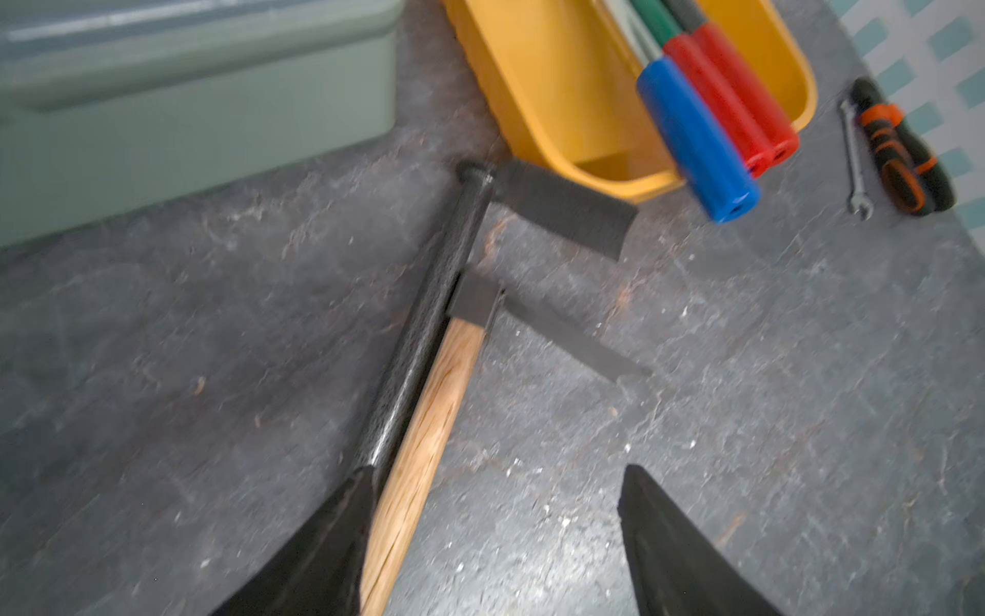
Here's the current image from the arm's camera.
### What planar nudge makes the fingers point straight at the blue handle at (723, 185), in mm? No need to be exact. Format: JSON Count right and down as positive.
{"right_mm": 126, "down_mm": -55}

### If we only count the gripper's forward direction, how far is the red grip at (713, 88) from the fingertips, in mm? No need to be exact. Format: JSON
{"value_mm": 193}

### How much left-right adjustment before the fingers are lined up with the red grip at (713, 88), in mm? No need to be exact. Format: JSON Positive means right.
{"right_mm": 140}

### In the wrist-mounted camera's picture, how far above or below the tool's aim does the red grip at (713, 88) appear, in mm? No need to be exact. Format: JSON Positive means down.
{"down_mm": -102}

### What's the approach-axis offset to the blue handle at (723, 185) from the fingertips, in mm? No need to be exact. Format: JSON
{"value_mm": 134}

